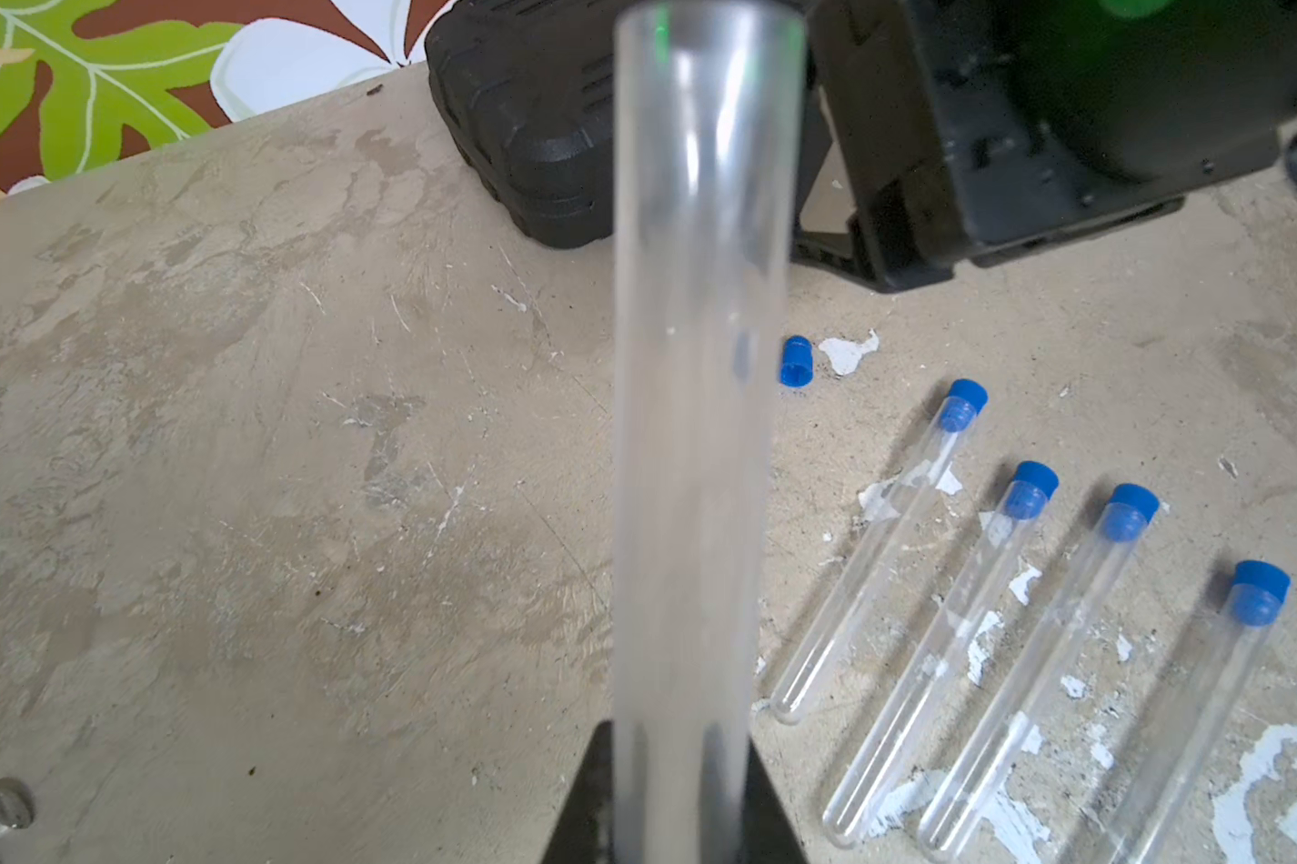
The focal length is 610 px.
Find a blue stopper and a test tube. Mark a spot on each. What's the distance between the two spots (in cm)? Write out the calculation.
Blue stopper: pixel (1027, 498), depth ≈ 25.1 cm
Test tube: pixel (941, 658), depth ≈ 23.5 cm
Offset in the image plane ≈ 6.9 cm
Depth offset = 25.1 − 23.5 = 1.6 cm
Distance = √(offset in the image plane² + depth offset²) = √(6.9² + 1.6²) = 7.1 cm
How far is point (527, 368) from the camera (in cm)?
30.0
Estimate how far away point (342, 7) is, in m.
0.391
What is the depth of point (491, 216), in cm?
34.8
